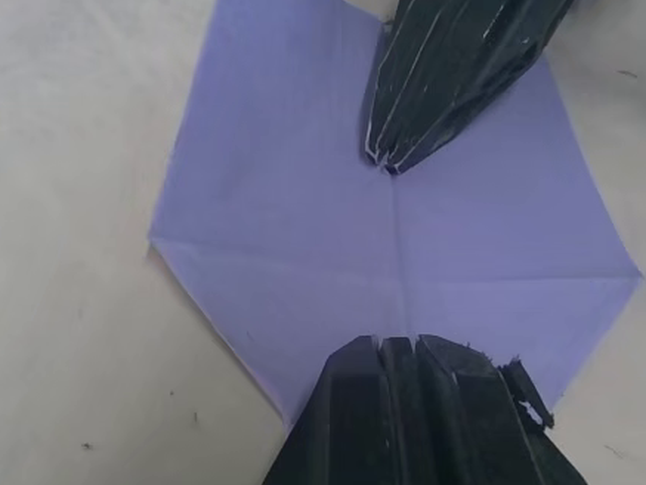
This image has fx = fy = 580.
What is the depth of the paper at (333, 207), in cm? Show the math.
Actual size: about 9.1 cm
Opposite edges: (177, 143), (610, 322)
Size in pixels = sqrt((610 - 177)^2 + (322 - 143)^2) = 469 px
Depth = focal length * actual size / size in pixels = 580 * 9.1 / 469 = 11.3 cm
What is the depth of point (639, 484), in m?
0.097
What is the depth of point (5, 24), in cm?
13.0
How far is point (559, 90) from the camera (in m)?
0.143
